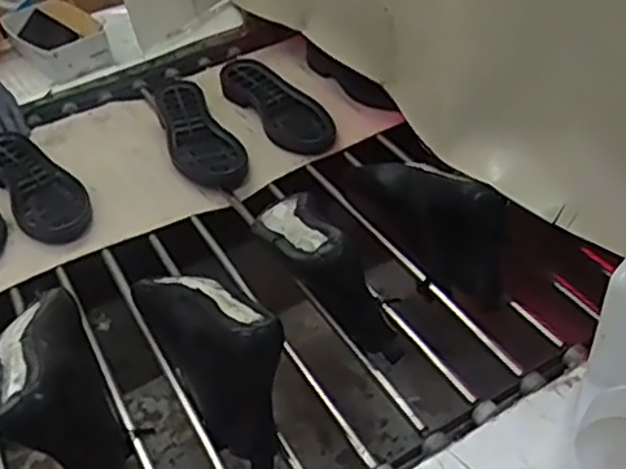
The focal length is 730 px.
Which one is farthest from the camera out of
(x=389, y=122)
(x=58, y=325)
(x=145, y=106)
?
(x=145, y=106)

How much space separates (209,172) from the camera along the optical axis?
3.186ft

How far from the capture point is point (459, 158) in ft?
2.608

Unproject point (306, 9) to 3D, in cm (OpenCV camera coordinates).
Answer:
(-0.9, -33.0, 108.3)

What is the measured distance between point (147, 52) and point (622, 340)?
938mm

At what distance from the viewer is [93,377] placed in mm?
702

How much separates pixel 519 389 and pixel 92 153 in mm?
707

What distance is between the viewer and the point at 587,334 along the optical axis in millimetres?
759

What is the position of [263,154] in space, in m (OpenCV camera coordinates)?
(-0.068, -0.111, 1.020)

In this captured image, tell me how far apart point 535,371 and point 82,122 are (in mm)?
764

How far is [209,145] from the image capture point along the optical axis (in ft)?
3.379

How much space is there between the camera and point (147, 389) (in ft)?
2.988

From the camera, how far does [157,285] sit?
2.473 feet

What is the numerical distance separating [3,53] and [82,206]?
465mm

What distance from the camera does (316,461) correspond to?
0.820 meters

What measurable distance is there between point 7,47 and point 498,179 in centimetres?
90.4

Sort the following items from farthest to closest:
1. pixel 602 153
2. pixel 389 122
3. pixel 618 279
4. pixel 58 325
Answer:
pixel 389 122, pixel 602 153, pixel 58 325, pixel 618 279

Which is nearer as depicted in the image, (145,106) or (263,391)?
(263,391)

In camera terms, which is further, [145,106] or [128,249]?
[145,106]

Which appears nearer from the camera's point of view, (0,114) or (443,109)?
(443,109)

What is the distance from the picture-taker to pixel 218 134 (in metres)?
1.047

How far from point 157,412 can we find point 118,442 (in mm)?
228

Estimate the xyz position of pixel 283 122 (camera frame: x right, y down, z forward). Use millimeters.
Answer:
(-43, -163, 1070)
